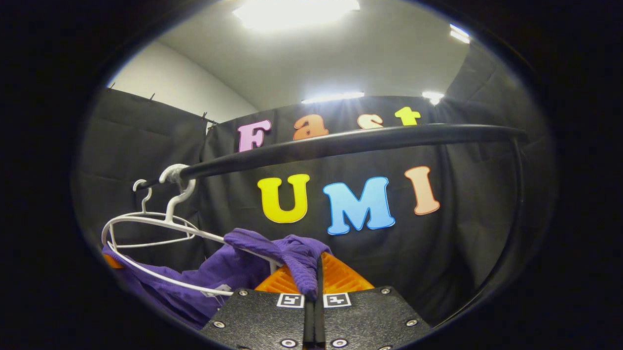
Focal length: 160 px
The point at [419, 83] is at a depth of 7.0 ft.
The point at [362, 87] is at a depth of 8.6 ft.
The point at [295, 190] is at a depth of 3.0 ft.
The point at [258, 183] is at a depth of 3.2 ft.
The point at [356, 66] is at a depth of 6.7 ft.
The point at [347, 162] is at a depth of 3.0 ft.
Straight-line distance, the point at [356, 66] to the point at [419, 83]: 4.7 ft.
